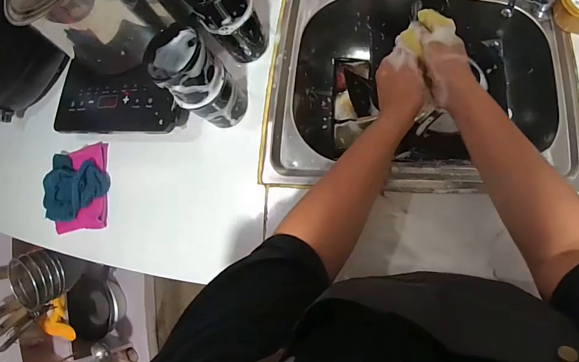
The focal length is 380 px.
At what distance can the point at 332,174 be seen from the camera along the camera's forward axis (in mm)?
401

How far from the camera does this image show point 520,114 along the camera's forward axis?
0.596 meters

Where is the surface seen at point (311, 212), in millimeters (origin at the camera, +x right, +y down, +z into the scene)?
(22, 32, 379)

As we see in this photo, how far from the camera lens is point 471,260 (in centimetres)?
43.5

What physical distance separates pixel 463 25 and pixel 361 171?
1.248 feet

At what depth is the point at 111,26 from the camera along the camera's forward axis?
0.529 m

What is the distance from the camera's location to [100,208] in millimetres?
577

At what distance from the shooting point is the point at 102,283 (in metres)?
1.307

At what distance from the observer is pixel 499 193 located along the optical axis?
34.3 centimetres

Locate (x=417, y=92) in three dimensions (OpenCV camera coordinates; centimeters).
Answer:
(14.4, -10.2, 40.1)

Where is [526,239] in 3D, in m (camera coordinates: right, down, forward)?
(0.229, 0.063, 0.313)

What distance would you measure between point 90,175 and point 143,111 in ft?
0.538

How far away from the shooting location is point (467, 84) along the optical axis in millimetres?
367

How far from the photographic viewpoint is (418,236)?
18.01 inches
